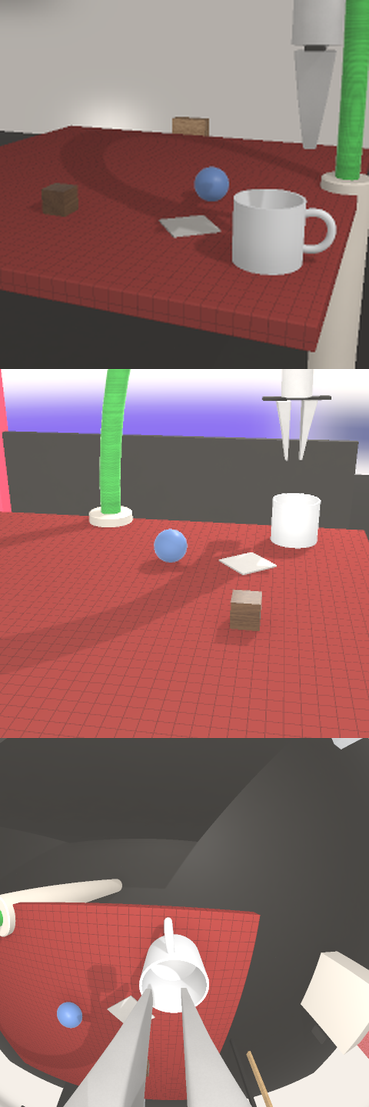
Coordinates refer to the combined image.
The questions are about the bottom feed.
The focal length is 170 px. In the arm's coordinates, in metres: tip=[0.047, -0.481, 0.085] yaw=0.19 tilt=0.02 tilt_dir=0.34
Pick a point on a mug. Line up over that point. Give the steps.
Mug: pixel (173, 971)
Going straight down, the gripper lands at: (167, 953)
Offset right in the image ≈ 0.006 m
Offset up in the image ≈ -0.064 m
Image right, in the arm's axes = (cos(yaw), sin(yaw)) = (cos(0.19), sin(0.19)) = (0.982, 0.189)
Image up, in the arm's axes = (-sin(yaw), cos(yaw)) = (-0.189, 0.982)
Move = offset right · image right + offset up · image up = 0.006 · (0.982, 0.189) + (-0.064) · (-0.189, 0.982) = (0.018, -0.062) m
Target = tip + move = (0.047, -0.481) + (0.018, -0.062) = (0.065, -0.543) m
Distance to move = √(0.018² + (-0.062)²) = 0.065 m
Already lined up (within 0.02 m)? 0.065 ≥ 0.02, so no
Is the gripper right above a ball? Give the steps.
Ball: pixel (69, 1015)
Going straight down, the gripper lands at: (167, 953)
Offset right in the image ≈ -0.202 m
Offset up in the image ≈ -0.145 m
Image right, in the arm's axes = (cos(yaw), sin(yaw)) = (cos(0.19), sin(0.19)) = (0.982, 0.189)
Image up, in the arm's axes = (-sin(yaw), cos(yaw)) = (-0.189, 0.982)
Move = offset right · image right + offset up · image up = -0.202 · (0.982, 0.189) + (-0.145) · (-0.189, 0.982) = (-0.171, -0.181) m
Target = tip + move = (0.047, -0.481) + (-0.171, -0.181) = (-0.124, -0.662) m
Distance to move = √((-0.171)² + (-0.181)²) = 0.249 m
Lined up (within 0.02 m)? 0.249 ≥ 0.02, so no
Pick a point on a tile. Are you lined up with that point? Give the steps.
Tile: pixel (124, 1008)
Going straight down, the gripper lands at: (167, 953)
Offset right in the image ≈ -0.097 m
Offset up in the image ≈ -0.153 m
Image right, in the arm's axes = (cos(yaw), sin(yaw)) = (cos(0.19), sin(0.19)) = (0.982, 0.189)
Image up, in the arm's axes = (-sin(yaw), cos(yaw)) = (-0.189, 0.982)
Move = offset right · image right + offset up · image up = -0.097 · (0.982, 0.189) + (-0.153) · (-0.189, 0.982) = (-0.066, -0.169) m
Target = tip + move = (0.047, -0.481) + (-0.066, -0.169) = (-0.019, -0.650) m
Distance to move = √((-0.066)² + (-0.169)²) = 0.181 m
Lined up (within 0.02 m)? 0.181 ≥ 0.02, so no
